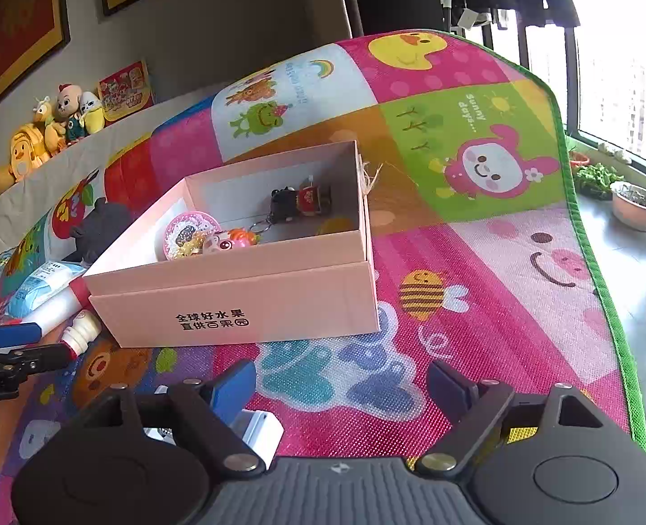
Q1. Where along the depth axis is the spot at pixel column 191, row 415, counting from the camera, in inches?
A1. Around 2.8 inches.

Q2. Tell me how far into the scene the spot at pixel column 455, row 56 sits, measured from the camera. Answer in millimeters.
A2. Close to 373 millimeters.

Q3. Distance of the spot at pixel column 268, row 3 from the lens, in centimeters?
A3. About 93.0 centimeters.

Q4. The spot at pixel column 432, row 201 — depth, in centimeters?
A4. 32.7 centimeters from the camera.

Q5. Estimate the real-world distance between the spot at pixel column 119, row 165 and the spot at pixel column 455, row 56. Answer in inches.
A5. Somewhere around 19.7 inches.

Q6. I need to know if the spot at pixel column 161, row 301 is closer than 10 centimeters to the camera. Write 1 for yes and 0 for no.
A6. 0

